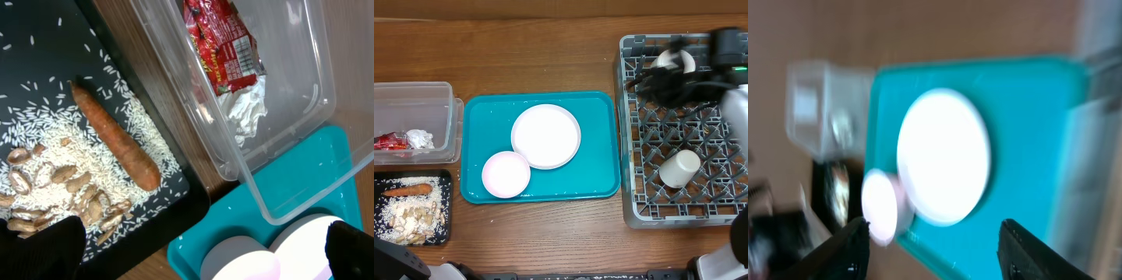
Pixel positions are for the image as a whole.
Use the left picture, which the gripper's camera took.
Query: Determine the left-right offset of the red wrapper at (x=221, y=39) from the fingertips.
Result: right 1.4 cm
Query: For the tool to point directly at the black tray at (x=3, y=46), does it move up or down in the camera picture?
Result: up
Query: Give the horizontal offset in the image from the fingertips to the black tray at (x=3, y=46).
Result: left 15.8 cm
Query: how far is the carrot at (x=116, y=136) off the gripper centerline, left or right?
Result: left 8.4 cm
Query: What is the depth gap between the gripper fingertips and the foil ball at (x=246, y=108), along the approach direction only?
Result: about 16.9 cm
Query: How far to the left or right of where the gripper is pointing is the beige scraps at (x=64, y=174)?
Result: left 13.5 cm
Query: Along the gripper's pointing direction, would the carrot at (x=116, y=136) lie beyond a 6 cm advance? (yes/no)
Result: yes
